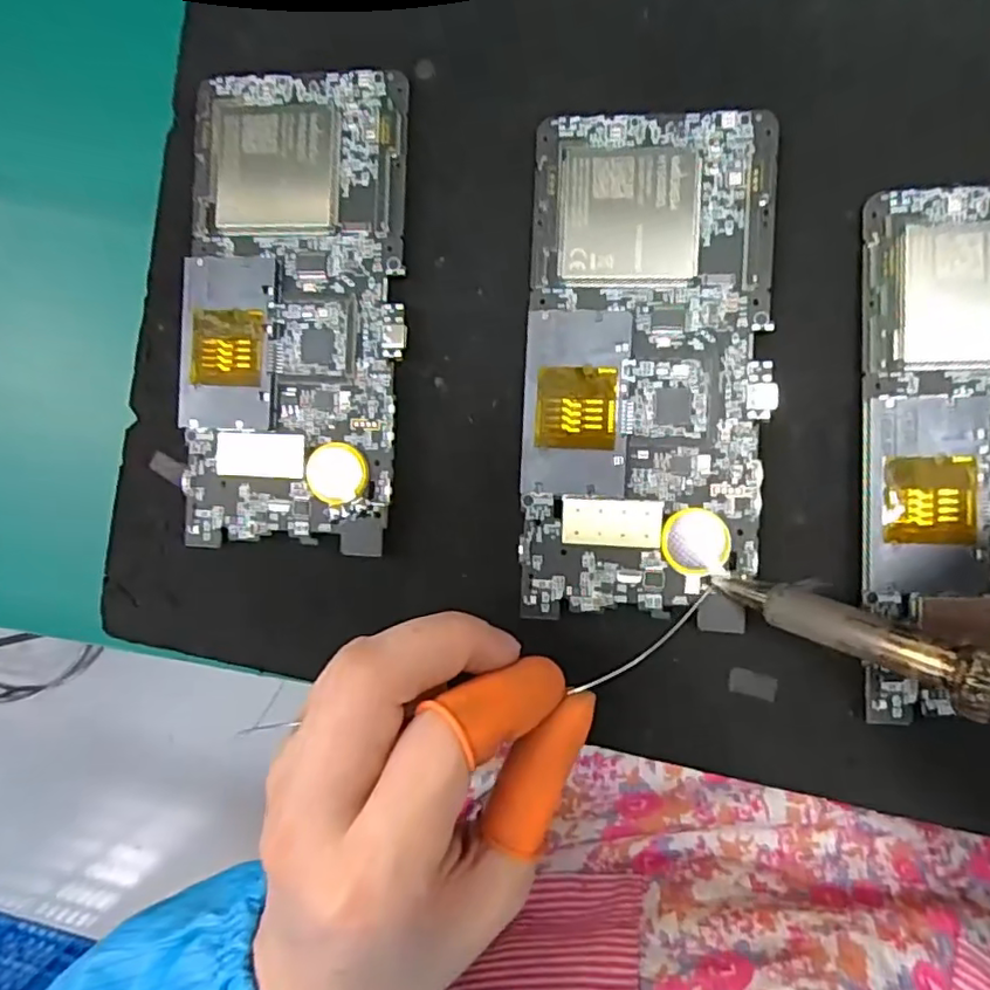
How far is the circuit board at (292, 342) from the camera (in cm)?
21.7
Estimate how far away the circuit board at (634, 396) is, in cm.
20.4
